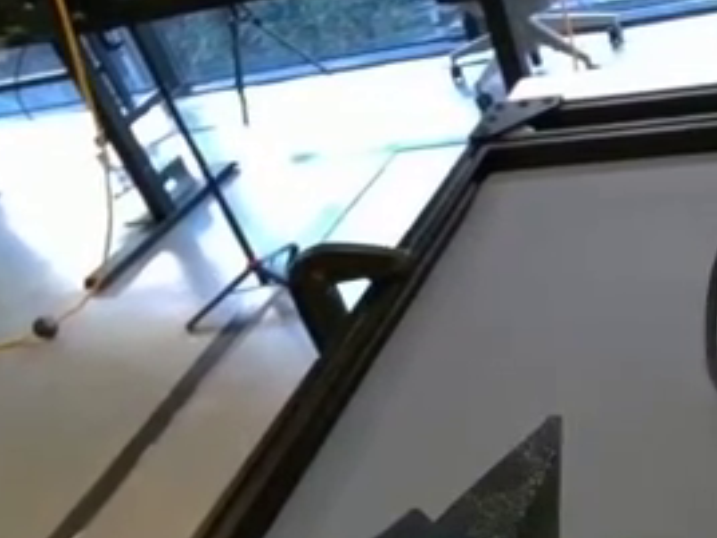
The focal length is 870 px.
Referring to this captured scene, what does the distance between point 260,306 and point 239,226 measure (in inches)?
21.29

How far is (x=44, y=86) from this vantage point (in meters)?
3.934

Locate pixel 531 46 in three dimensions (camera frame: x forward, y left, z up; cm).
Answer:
(250.9, -50.3, 65.1)

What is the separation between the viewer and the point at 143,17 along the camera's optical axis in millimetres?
2176

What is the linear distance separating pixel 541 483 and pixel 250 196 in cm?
300.2

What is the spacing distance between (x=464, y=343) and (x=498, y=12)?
6.154 feet

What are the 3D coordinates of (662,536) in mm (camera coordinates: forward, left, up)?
(317, -116, -104)

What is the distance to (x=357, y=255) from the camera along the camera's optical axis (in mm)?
530

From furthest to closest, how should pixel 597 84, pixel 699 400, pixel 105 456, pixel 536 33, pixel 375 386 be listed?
pixel 536 33 > pixel 105 456 > pixel 597 84 > pixel 375 386 > pixel 699 400

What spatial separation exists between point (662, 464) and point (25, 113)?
13.339 feet

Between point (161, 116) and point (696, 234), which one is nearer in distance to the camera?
point (696, 234)

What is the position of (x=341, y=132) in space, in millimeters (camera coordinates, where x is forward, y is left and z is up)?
(3262, 49, 494)

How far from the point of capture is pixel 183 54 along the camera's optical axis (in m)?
3.941

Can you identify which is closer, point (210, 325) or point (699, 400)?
point (699, 400)

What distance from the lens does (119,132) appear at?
2815 mm

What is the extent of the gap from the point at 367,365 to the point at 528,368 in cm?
9.4

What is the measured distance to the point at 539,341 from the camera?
0.448 meters

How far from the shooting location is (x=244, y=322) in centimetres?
236.0

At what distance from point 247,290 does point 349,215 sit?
0.390m

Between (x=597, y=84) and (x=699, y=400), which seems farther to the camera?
(x=597, y=84)

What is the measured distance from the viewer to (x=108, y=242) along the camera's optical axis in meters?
3.089

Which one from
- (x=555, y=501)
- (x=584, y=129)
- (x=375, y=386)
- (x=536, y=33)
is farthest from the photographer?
(x=536, y=33)

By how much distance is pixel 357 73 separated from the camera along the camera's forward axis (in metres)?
3.744
